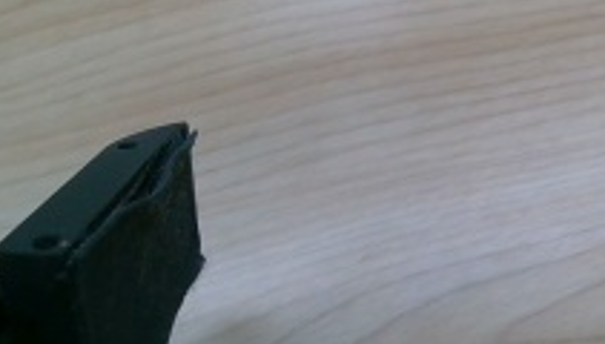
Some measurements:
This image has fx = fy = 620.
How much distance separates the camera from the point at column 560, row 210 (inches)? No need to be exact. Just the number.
6
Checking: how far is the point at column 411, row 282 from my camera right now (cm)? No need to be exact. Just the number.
14
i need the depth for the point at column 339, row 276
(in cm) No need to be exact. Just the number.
14
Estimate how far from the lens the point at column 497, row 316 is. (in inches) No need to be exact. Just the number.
5
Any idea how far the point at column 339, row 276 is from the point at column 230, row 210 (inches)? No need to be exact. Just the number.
1
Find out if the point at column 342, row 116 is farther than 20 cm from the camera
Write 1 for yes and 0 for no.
0
